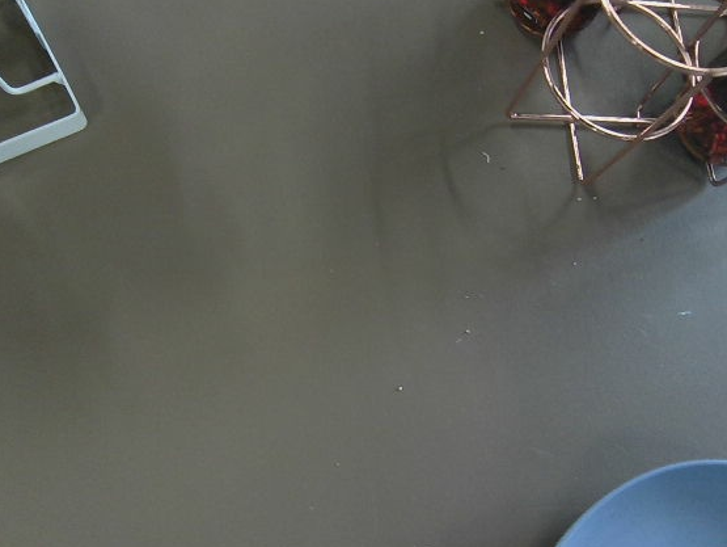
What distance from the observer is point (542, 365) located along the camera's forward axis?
1.095ft

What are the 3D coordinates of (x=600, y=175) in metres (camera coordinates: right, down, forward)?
(0.145, -0.060, 0.373)

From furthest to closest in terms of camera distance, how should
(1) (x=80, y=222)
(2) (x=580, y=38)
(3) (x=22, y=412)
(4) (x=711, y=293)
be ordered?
(2) (x=580, y=38) → (4) (x=711, y=293) → (1) (x=80, y=222) → (3) (x=22, y=412)

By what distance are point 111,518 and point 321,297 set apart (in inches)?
5.78

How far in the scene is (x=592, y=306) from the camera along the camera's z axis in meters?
0.348

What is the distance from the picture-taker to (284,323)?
32.1 centimetres

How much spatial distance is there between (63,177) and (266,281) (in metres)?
0.120

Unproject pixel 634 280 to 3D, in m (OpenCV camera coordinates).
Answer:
(0.159, 0.004, 0.356)

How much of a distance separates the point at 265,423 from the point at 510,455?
0.129 metres

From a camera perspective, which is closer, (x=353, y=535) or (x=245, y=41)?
(x=353, y=535)

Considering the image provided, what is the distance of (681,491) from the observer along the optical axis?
309 millimetres

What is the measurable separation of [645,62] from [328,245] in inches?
9.72

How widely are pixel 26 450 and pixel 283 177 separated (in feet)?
0.615

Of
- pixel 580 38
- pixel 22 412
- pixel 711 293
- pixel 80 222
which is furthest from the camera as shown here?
pixel 580 38

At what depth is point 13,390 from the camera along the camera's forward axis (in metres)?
0.294

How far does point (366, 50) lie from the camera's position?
374mm

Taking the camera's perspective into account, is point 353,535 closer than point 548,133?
Yes

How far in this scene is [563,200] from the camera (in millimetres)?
365

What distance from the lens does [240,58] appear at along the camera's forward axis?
1.185 ft

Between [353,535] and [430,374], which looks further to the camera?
[430,374]

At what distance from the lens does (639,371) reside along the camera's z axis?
340 mm

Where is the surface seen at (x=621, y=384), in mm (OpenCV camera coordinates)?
(144, 62, 337)

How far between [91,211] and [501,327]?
229 millimetres
